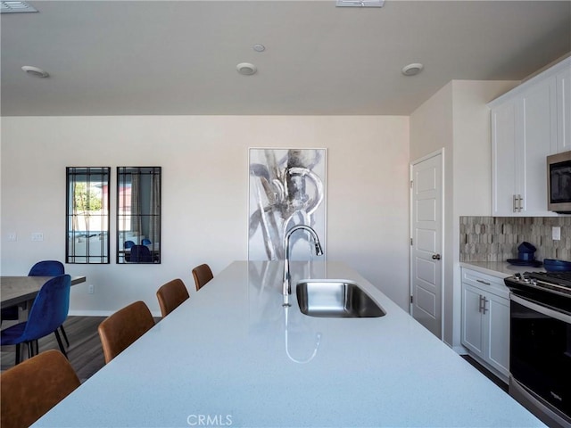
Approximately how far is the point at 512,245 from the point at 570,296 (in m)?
1.37

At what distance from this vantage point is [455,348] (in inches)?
103

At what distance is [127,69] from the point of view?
255cm

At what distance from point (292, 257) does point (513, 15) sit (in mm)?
2963

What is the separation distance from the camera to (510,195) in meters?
2.43

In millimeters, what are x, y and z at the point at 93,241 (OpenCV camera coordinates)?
(-2604, 369, 3666)

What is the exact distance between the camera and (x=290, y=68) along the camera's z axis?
2502 millimetres

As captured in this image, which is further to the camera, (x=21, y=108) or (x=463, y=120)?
(x=21, y=108)

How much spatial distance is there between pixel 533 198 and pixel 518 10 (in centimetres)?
138

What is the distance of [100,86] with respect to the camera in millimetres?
2854

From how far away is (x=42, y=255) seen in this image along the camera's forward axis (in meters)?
3.72

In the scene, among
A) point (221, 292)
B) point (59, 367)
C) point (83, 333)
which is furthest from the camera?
point (83, 333)

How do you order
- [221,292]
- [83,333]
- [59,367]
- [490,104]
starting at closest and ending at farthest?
1. [59,367]
2. [221,292]
3. [490,104]
4. [83,333]

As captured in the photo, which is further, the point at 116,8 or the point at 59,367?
the point at 116,8

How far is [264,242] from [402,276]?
190cm

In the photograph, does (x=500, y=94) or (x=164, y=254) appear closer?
(x=500, y=94)

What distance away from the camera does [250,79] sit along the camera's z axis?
2.71m

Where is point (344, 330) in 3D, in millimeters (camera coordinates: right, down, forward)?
(215, 423, 983)

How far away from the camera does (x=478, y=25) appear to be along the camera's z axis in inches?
75.9

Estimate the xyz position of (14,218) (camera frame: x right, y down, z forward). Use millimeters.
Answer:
(-3724, 55, 3723)

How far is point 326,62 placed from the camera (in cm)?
242

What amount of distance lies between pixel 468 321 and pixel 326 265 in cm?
144

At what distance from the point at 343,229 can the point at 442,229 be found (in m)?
1.19
